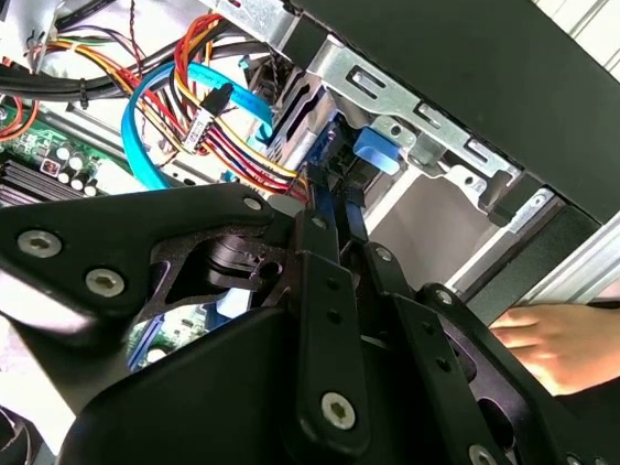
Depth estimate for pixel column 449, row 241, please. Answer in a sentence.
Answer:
The distance from the camera to pixel column 449, row 241 is 0.208 m.
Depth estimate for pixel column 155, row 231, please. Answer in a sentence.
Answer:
The distance from the camera to pixel column 155, row 231 is 0.083 m.
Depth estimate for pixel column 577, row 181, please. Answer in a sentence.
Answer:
The distance from the camera to pixel column 577, row 181 is 0.151 m.
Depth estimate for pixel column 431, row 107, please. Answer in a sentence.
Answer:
The distance from the camera to pixel column 431, row 107 is 0.137 m.
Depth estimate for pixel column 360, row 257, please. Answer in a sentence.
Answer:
The distance from the camera to pixel column 360, row 257 is 0.127 m.
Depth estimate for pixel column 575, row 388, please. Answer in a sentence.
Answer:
The distance from the camera to pixel column 575, row 388 is 0.416 m.
